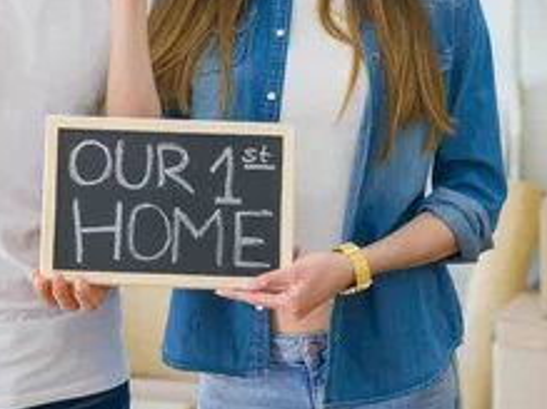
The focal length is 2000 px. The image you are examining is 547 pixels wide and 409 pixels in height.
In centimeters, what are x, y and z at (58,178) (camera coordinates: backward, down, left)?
(-214, -3, 23)

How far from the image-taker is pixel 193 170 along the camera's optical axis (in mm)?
2200

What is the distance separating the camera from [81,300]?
217 centimetres

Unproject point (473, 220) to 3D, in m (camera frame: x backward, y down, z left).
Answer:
(-2.28, 0.02, -0.23)

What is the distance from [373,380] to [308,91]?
332mm

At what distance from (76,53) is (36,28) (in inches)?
2.1

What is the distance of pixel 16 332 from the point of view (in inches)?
85.9

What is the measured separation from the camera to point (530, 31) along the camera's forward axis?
476 centimetres

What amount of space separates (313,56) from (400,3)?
0.38 feet

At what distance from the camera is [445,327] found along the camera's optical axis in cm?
233

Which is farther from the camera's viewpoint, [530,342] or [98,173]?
[530,342]

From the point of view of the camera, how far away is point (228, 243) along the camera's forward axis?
2187mm

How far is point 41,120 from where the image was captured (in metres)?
2.20

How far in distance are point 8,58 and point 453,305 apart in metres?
0.60

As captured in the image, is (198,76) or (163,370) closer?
(198,76)

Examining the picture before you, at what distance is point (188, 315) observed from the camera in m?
2.27

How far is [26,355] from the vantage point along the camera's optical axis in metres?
2.19

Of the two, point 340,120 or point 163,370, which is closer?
point 340,120

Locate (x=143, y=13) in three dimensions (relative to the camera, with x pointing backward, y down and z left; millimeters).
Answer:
(-2187, -210, 143)

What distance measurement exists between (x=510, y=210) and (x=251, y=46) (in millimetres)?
2420

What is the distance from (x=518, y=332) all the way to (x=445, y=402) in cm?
199
